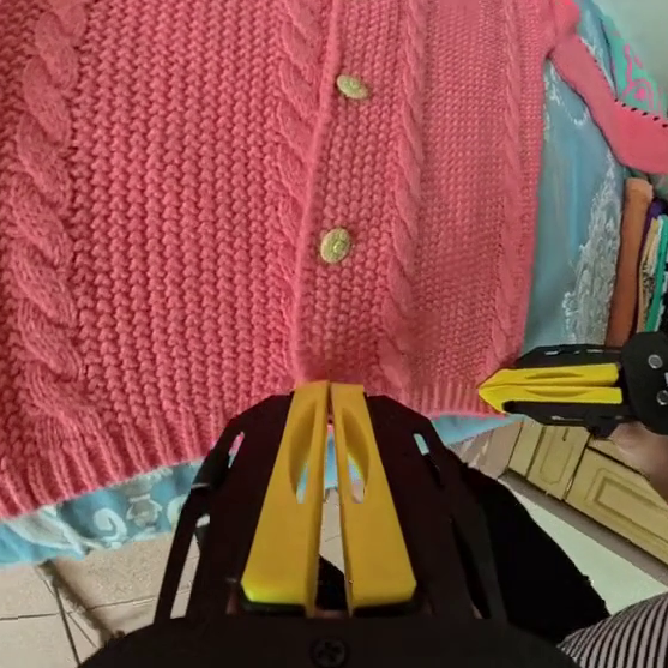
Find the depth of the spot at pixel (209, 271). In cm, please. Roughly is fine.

The depth is 17 cm.

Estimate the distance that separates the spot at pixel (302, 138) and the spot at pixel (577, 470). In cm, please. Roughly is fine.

My estimate is 221 cm.

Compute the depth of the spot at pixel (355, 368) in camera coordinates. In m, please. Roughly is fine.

I'd say 0.23 m.

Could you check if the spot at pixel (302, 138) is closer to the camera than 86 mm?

No.

